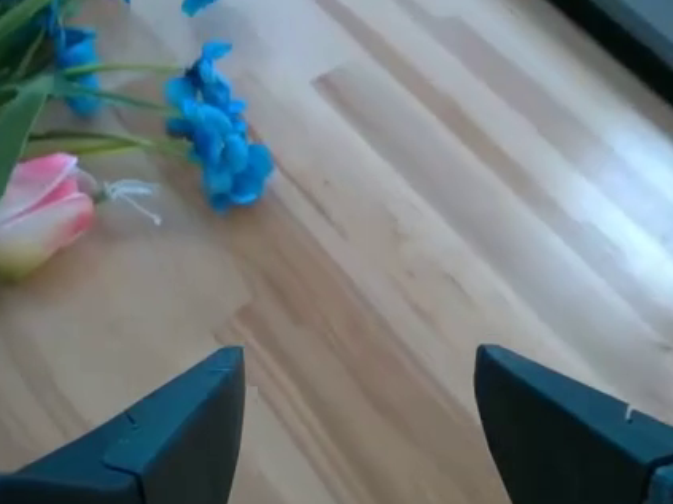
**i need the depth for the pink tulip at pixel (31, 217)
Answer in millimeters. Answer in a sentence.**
The camera sees the pink tulip at pixel (31, 217) at a depth of 173 mm.

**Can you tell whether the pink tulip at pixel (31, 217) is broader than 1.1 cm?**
Yes.

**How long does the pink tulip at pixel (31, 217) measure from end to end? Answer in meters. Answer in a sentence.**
The real-world length of the pink tulip at pixel (31, 217) comes to approximately 0.047 m.

